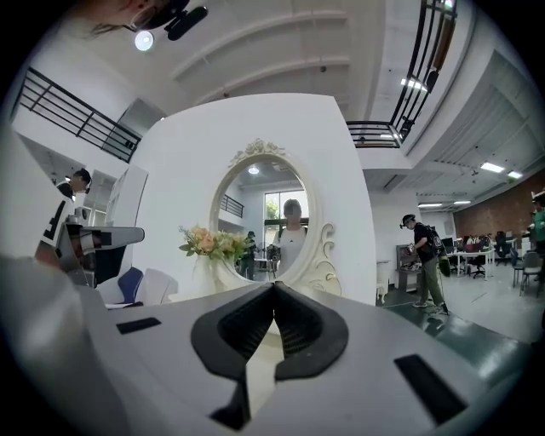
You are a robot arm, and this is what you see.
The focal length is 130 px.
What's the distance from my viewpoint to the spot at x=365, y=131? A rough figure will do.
213 cm
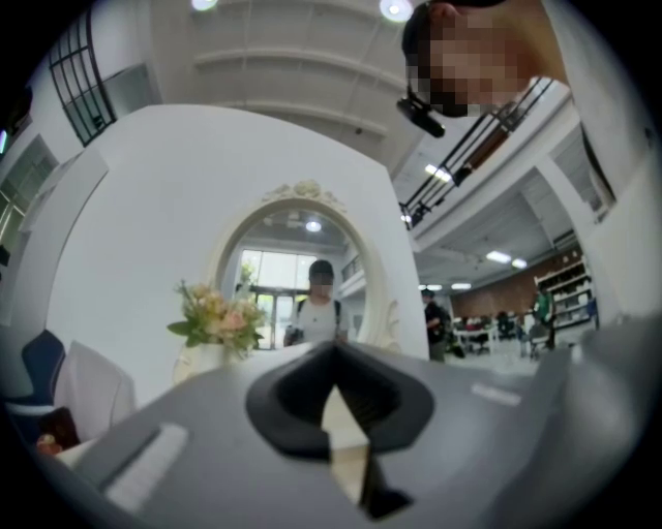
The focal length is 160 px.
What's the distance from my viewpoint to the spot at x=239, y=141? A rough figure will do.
61 cm
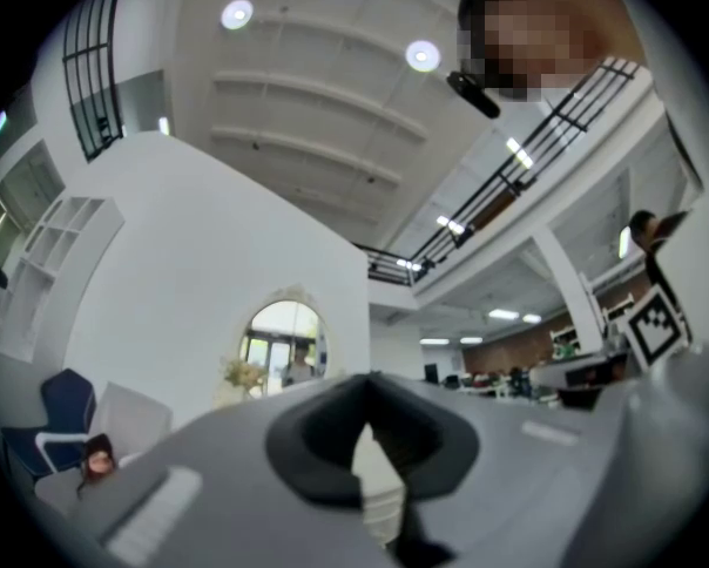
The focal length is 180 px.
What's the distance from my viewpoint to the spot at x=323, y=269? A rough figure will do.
115 cm
